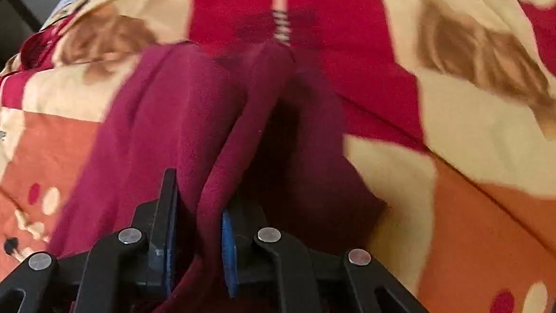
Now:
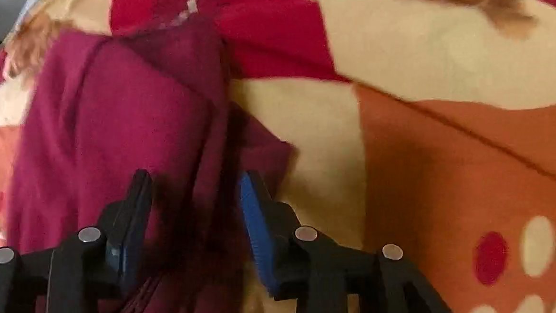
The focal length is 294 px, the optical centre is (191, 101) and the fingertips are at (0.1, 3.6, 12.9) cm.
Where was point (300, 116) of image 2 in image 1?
[388, 178]
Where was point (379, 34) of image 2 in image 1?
[458, 117]
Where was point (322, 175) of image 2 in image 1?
[399, 233]
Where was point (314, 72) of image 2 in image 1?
[404, 140]
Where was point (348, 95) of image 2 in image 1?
[429, 167]
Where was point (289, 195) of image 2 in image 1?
[372, 248]
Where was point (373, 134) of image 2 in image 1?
[441, 204]
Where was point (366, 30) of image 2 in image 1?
[449, 111]
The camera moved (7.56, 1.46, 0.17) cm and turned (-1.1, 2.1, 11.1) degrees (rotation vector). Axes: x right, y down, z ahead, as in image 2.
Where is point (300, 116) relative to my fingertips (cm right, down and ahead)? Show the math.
Match in image 1: (388, 178)
Lens distortion: too large to triangulate
Depth ≈ 17.1 cm
Right of the camera ≈ 6.7 cm
Down from the camera ≈ 0.9 cm
Offset = (right, down, depth) - fingertips = (6.7, 0.9, 17.1) - (0.1, 3.6, 12.9) = (6.6, -2.7, 4.2) cm
Between the fingers? no
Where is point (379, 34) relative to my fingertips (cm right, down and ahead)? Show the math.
Match in image 1: (458, 117)
Lens distortion: too large to triangulate
Depth ≈ 16.1 cm
Right of the camera ≈ 12.4 cm
Down from the camera ≈ -4.4 cm
Offset = (right, down, depth) - fingertips = (12.4, -4.4, 16.1) - (0.1, 3.6, 12.9) = (12.3, -8.0, 3.2) cm
Between the fingers? no
